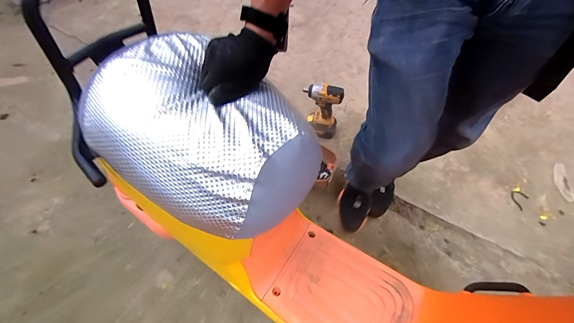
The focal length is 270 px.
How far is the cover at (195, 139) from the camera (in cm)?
39.1
